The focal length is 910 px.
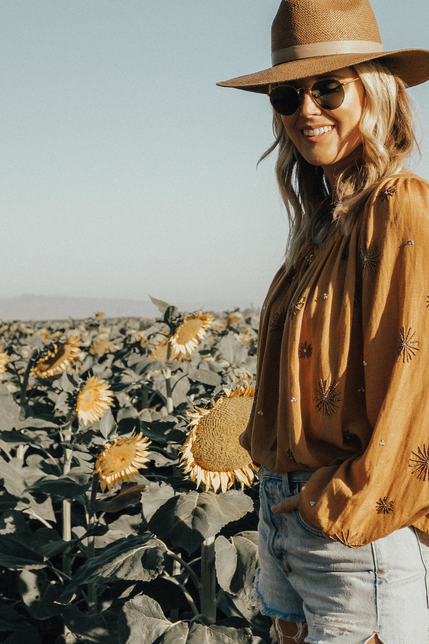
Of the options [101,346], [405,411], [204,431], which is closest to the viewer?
[405,411]

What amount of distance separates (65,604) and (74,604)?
181 millimetres

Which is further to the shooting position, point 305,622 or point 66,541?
point 66,541

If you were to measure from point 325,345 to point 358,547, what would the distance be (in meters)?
0.42

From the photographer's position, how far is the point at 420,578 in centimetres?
193

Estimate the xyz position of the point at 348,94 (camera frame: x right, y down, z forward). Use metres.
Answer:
(0.32, -0.54, 2.10)

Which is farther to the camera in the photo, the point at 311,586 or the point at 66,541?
the point at 66,541

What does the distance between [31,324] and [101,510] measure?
2405 centimetres

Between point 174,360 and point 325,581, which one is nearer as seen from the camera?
point 325,581

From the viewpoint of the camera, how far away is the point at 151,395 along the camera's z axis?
14.9 feet

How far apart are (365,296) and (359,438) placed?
0.30m

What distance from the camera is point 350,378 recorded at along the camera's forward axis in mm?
1914

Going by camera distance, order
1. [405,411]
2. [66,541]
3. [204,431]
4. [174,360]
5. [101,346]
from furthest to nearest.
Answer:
[101,346] → [174,360] → [66,541] → [204,431] → [405,411]

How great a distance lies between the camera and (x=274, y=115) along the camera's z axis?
2345mm

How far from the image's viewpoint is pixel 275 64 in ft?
7.28

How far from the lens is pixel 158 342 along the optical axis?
5455mm

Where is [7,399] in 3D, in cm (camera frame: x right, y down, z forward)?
(-100, 37, 452)

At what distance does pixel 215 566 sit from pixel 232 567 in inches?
2.8

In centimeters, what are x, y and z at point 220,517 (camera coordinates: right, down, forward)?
(2, 54, 258)

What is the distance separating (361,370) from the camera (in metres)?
1.92

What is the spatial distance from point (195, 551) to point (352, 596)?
4.65 ft

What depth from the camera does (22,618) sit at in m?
4.16

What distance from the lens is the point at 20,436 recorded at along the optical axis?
448 cm
